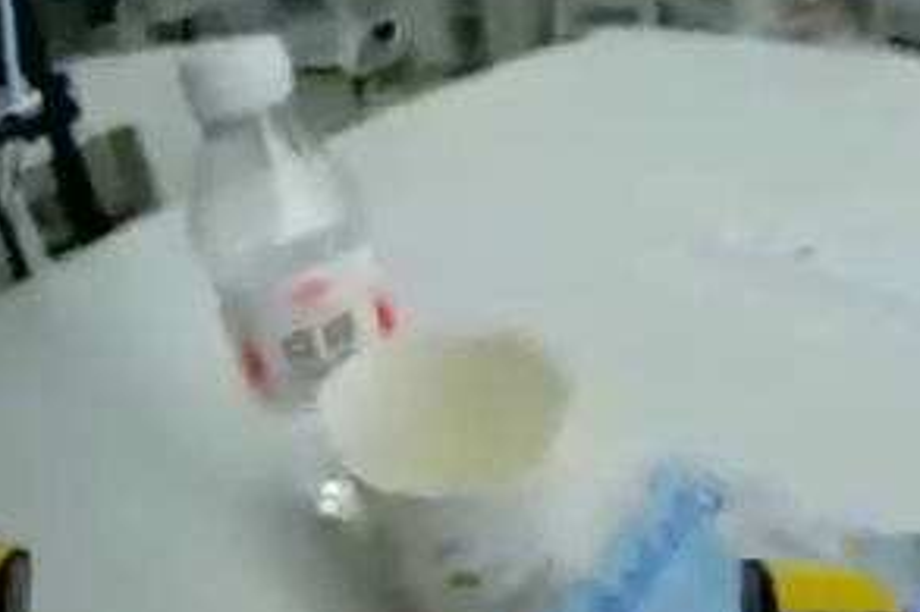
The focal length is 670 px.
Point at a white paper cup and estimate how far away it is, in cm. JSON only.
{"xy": [438, 422], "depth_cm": 18.1}
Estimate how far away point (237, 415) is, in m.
0.322
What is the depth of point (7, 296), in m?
0.538
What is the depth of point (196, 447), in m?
0.306
